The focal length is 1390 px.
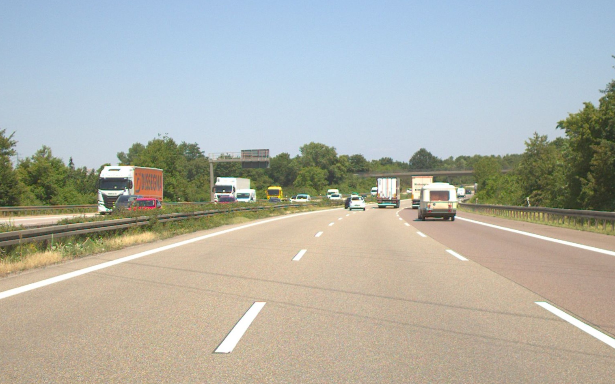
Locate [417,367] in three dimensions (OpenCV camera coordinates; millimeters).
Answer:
(937, 1491, 11872)

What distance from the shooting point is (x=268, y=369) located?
1165 cm

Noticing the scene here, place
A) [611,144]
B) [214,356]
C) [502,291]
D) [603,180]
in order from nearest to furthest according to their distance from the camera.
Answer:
1. [214,356]
2. [502,291]
3. [611,144]
4. [603,180]

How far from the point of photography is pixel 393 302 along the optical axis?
18.7 m

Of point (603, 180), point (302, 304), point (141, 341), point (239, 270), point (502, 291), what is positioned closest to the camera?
point (141, 341)

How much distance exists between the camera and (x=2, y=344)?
13.7m

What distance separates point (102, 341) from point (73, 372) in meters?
2.27

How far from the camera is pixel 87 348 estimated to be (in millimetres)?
13257

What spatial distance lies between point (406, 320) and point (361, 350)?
3.05 m

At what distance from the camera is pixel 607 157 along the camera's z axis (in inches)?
3014

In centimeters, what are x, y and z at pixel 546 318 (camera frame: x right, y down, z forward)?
(281, 148, 1631)

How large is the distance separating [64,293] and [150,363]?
8.40 m

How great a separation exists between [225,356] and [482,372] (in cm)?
243

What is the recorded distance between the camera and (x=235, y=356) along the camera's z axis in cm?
1258

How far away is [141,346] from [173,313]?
3.61 metres

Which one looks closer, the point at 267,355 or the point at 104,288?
the point at 267,355

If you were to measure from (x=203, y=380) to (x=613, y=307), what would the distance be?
8114mm

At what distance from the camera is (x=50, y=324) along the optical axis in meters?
15.7

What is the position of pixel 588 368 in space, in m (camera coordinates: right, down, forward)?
(2.40, 1.50, 11.84)

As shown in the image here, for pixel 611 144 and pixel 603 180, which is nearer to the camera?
pixel 611 144

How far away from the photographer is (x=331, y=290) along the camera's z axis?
2045cm

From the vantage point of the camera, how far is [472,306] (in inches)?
702
